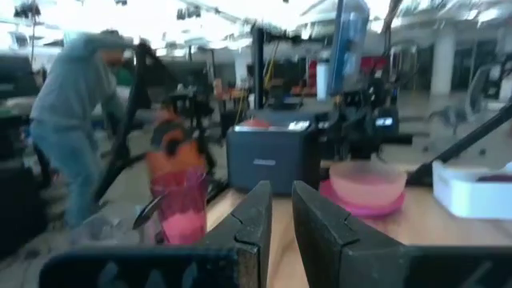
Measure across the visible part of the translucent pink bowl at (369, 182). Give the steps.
True size: about 15.6 cm
Opposite edges: (330, 180), (403, 187)
Size in the image = sqrt((403 - 330)^2 + (187 - 180)^2) = 73 px
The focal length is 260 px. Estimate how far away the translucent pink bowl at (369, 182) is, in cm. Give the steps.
Depth = focal length * true size / size in the image = 260 * 15.6 / 73 = 55.6 cm
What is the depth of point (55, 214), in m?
2.42
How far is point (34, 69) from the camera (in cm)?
259.7
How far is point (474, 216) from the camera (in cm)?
53.1
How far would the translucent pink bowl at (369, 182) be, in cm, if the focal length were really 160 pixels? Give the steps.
Depth = focal length * true size / size in the image = 160 * 15.6 / 73 = 34.2 cm
